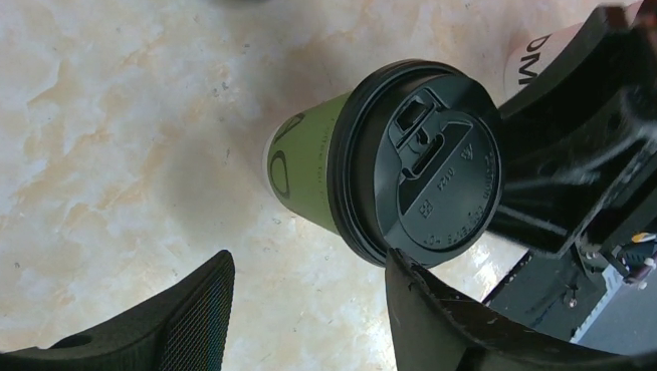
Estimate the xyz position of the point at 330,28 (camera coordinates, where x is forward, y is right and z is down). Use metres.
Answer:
(0.288, 0.001, -0.103)

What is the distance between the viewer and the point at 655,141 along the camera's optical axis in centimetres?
16.2

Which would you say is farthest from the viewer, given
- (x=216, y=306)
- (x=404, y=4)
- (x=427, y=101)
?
(x=404, y=4)

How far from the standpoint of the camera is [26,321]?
20.8 centimetres

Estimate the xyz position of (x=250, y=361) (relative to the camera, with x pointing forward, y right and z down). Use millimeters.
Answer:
(272, -50, 113)

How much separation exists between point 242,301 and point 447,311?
0.652ft

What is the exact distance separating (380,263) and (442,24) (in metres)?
0.231

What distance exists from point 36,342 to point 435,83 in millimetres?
229

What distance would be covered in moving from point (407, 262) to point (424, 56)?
238 millimetres

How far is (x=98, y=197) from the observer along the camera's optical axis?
0.729 ft

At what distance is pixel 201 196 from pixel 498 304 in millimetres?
284

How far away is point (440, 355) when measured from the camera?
0.085 meters

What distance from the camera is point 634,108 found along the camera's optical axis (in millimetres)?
162

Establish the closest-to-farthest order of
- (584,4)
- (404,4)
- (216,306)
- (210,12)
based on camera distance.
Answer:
(216,306), (210,12), (404,4), (584,4)

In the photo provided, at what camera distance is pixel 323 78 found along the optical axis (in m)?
0.288

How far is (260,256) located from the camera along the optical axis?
10.69 inches

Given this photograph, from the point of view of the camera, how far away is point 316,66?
28.5cm

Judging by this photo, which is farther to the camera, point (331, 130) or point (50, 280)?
point (50, 280)

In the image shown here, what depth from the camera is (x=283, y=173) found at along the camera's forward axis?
0.228m

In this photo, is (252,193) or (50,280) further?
(252,193)

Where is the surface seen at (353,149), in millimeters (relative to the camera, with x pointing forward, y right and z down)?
(176, 10, -14)

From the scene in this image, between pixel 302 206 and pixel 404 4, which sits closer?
pixel 302 206

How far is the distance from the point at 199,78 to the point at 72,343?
19.8cm
